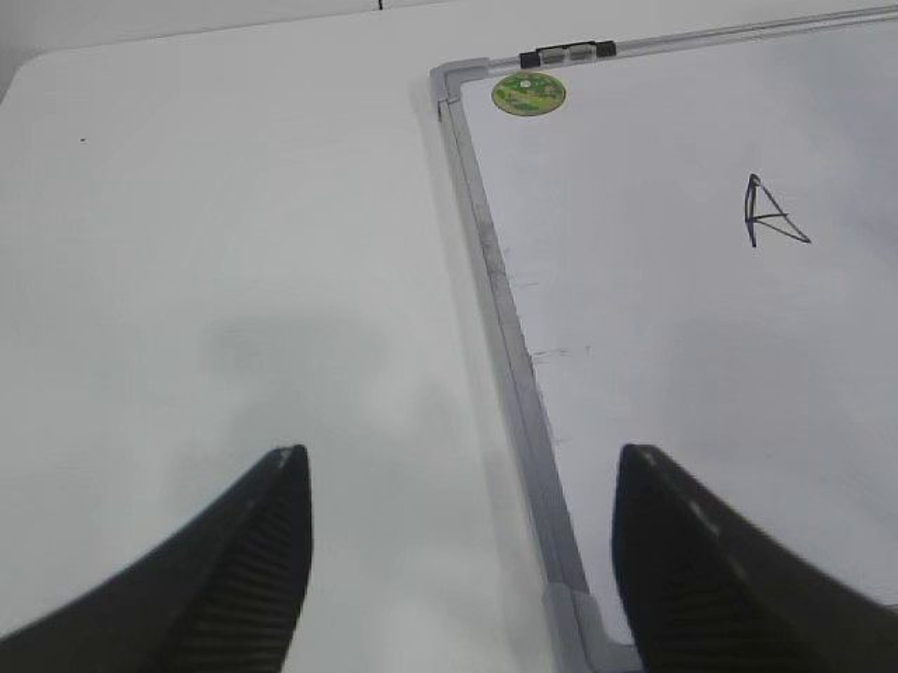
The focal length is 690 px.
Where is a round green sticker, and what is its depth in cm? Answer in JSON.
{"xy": [525, 94], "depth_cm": 51.0}
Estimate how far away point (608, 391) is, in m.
0.353
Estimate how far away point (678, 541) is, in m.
0.090
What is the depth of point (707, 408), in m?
0.343
